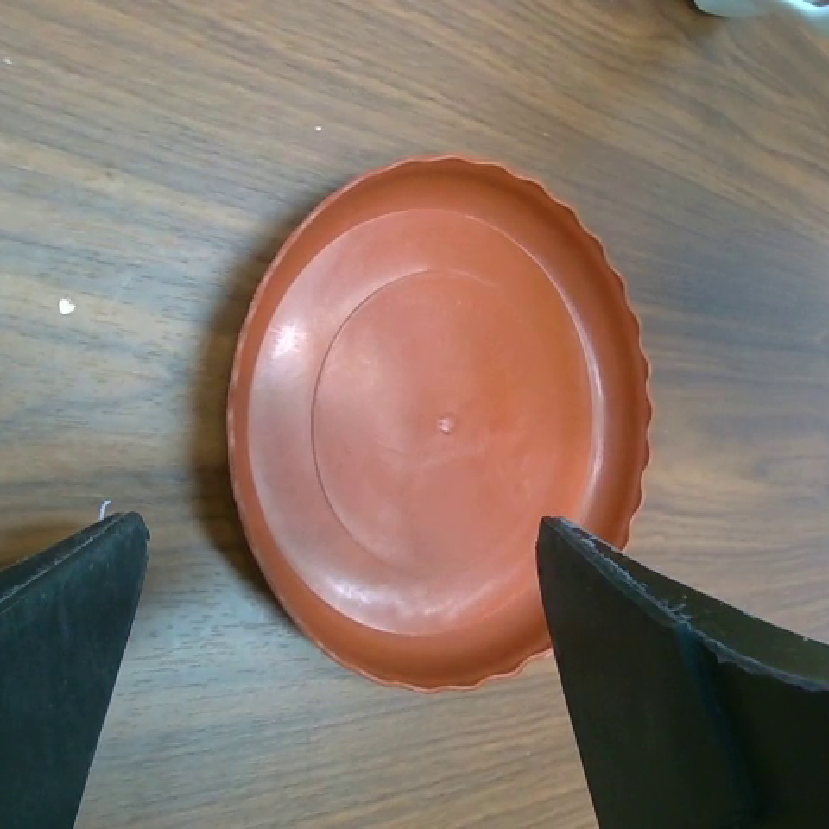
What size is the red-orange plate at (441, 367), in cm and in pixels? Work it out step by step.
Real span ~ 17.1 cm
Edge pixels: (417, 159), (461, 686)
Span in the image = sqrt((461 - 417)**2 + (686 - 159)**2) = 529 px
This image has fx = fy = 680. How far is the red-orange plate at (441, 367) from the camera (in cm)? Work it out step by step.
Distance = focal length * real span / span in the image = 680 * 17.1 / 529 = 22.0 cm
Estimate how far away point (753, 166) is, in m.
0.332
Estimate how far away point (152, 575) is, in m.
0.185
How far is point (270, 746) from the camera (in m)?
0.205
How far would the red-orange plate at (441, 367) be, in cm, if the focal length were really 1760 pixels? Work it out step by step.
Distance = focal length * real span / span in the image = 1760 * 17.1 / 529 = 56.9 cm
